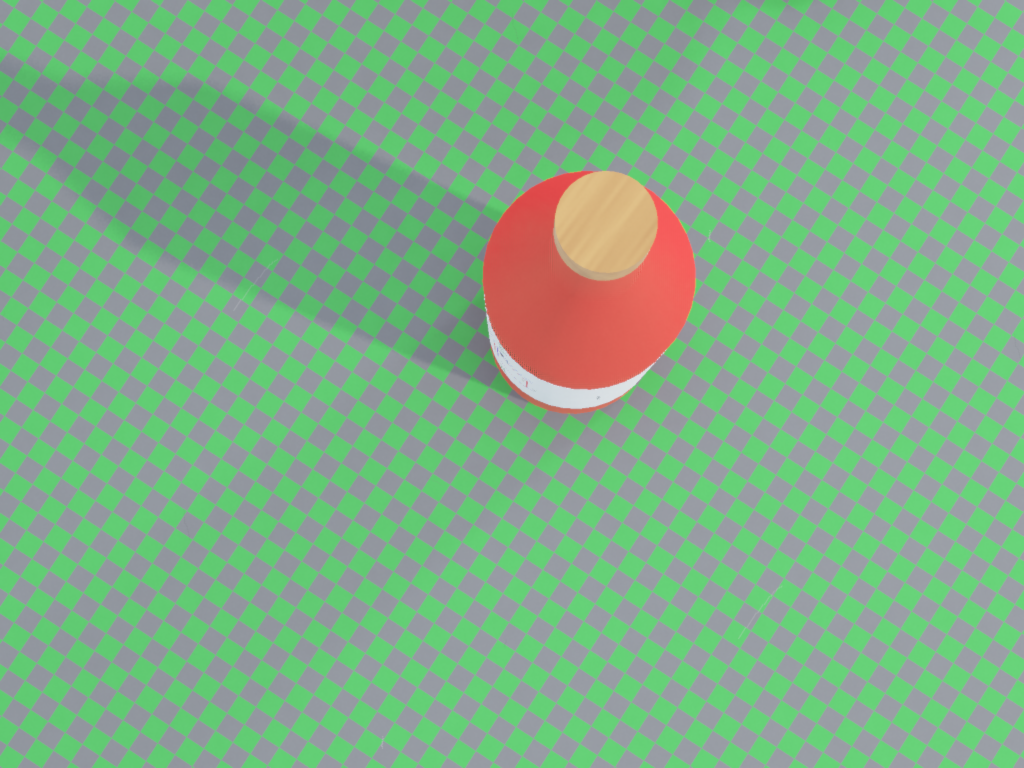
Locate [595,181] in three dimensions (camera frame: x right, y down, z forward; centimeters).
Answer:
(2.4, -5.9, 51.5)

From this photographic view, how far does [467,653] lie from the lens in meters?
0.803

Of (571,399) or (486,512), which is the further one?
(486,512)

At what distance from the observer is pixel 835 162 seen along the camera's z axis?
821mm

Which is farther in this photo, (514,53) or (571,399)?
(514,53)

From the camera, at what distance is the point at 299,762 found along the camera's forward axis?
799 mm

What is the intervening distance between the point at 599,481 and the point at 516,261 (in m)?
0.228

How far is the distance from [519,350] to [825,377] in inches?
9.30

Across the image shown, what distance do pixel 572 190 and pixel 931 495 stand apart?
358 millimetres

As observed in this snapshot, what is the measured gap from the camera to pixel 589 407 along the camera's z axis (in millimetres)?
776

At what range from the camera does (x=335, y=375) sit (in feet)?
2.667

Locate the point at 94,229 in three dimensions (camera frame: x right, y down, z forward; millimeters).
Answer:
(-193, -72, 818)

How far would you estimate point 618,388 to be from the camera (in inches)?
27.19

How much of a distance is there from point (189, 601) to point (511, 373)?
19.4 cm

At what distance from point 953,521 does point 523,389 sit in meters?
0.212

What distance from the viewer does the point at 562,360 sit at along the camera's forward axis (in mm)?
615

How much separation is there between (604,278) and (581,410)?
0.269 metres

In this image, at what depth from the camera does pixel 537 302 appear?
1.949 ft

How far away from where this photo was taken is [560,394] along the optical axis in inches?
27.54

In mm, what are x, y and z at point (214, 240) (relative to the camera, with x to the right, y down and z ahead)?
(-138, -66, 818)
